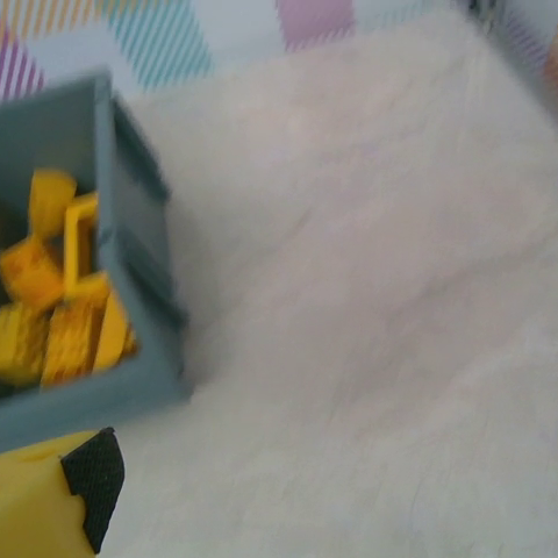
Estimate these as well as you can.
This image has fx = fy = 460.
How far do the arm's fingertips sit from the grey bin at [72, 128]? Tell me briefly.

Estimated at 387 mm.

